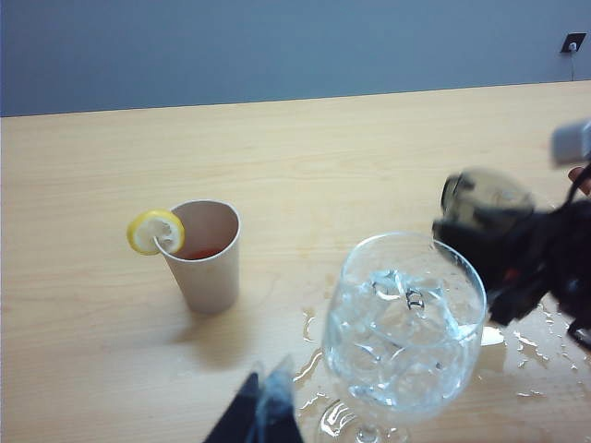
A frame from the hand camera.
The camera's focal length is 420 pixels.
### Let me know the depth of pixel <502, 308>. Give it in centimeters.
26.1

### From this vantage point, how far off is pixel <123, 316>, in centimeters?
40.4

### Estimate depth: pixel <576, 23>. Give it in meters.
1.472

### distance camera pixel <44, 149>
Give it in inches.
23.5

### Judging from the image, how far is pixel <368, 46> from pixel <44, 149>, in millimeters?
1110

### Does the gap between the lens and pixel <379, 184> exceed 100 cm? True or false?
False.

